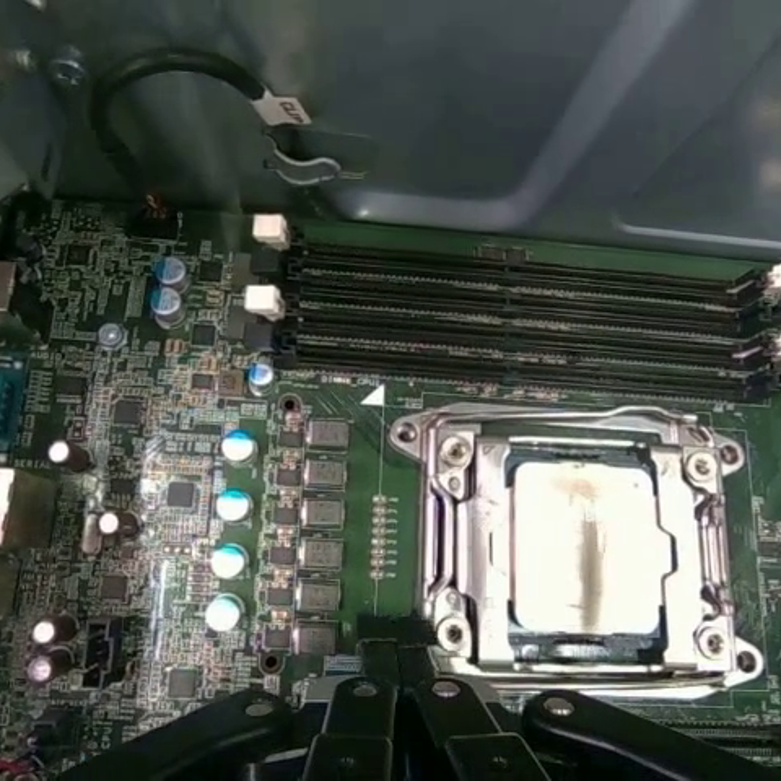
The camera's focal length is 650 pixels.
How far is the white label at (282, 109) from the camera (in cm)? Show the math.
Real size ≈ 1.1 cm
Edge pixels: (256, 109), (303, 109)
Apparent size = 303 - 256 = 47 px
Distance from the camera = focal length × real size / apparent size = 650 × 1.1 / 47 = 15.2 cm
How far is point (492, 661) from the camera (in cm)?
16.2
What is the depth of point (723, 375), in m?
0.190
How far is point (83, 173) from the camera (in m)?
0.174
